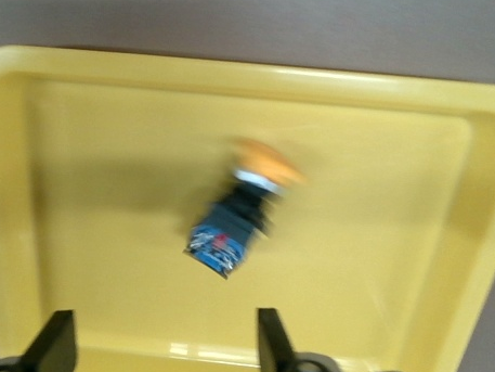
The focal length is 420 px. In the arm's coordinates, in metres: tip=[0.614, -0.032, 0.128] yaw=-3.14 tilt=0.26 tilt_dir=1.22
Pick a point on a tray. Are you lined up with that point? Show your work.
Tray: at (100, 151)
Going straight down, the gripper lands at: (192, 193)
Offset right in the picture ≈ -0.061 m
Offset up in the picture ≈ 0.029 m
Picture right, in the arm's axes = (cos(yaw), sin(yaw)) = (cos(-3.14), sin(-3.14)) = (-1.000, -0.002)
Picture up, in the arm's axes = (-sin(yaw), cos(yaw)) = (0.002, -1.000)
Move = offset right · picture right + offset up · picture up = -0.061 · (-1.000, -0.002) + 0.029 · (0.002, -1.000) = (0.061, -0.029) m
Goal = tip + move = (0.614, -0.032) + (0.061, -0.029) = (0.675, -0.061) m
Distance to move = √(0.061² + (-0.029)²) = 0.068 m
Lined up (within 0.02 m)? 0.068 ≥ 0.02, so no
